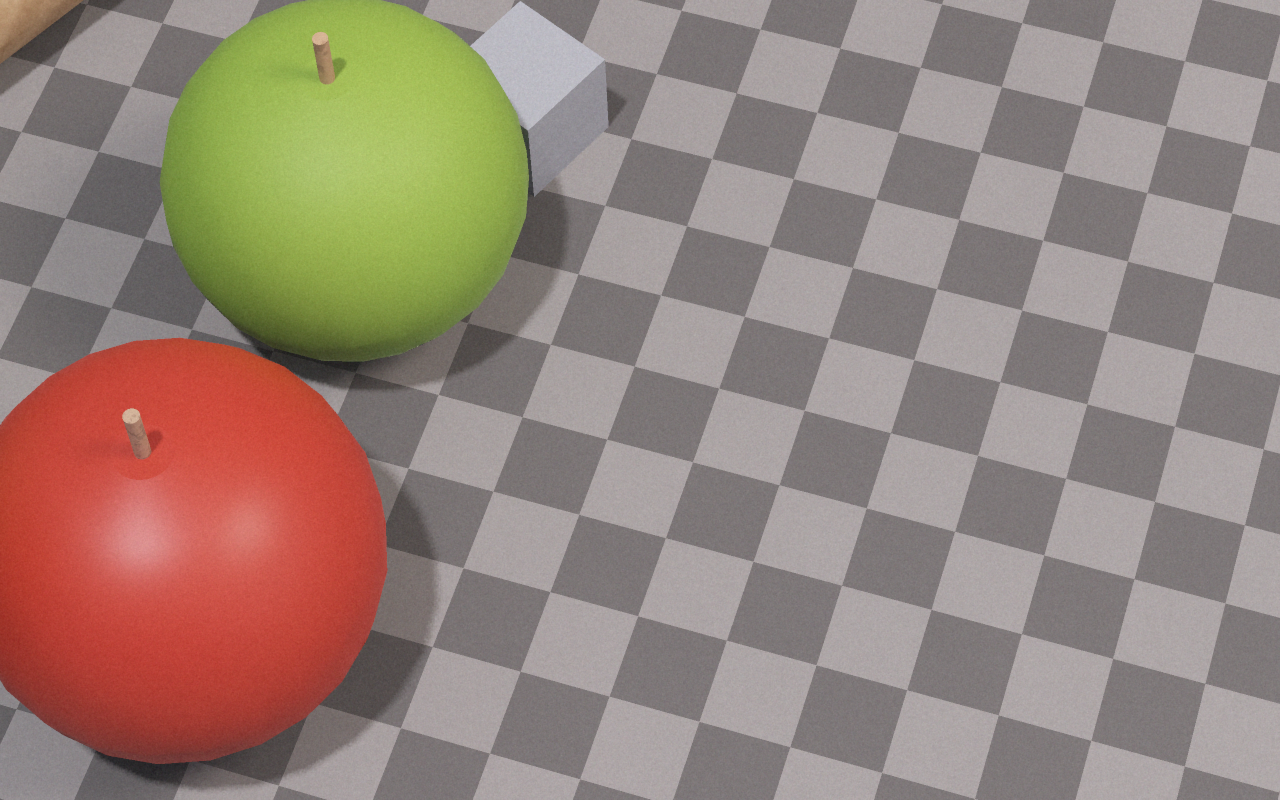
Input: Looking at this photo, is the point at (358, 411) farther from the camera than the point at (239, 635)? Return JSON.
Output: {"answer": true}
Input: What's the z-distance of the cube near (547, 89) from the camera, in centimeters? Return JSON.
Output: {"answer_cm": 52.8}
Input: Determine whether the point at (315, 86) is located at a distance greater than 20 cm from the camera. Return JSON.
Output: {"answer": true}
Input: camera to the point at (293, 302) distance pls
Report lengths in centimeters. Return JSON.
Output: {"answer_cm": 48.9}
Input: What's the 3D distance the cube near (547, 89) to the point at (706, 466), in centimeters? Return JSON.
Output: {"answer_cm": 7.1}
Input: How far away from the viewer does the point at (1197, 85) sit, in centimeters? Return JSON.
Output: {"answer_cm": 54.9}
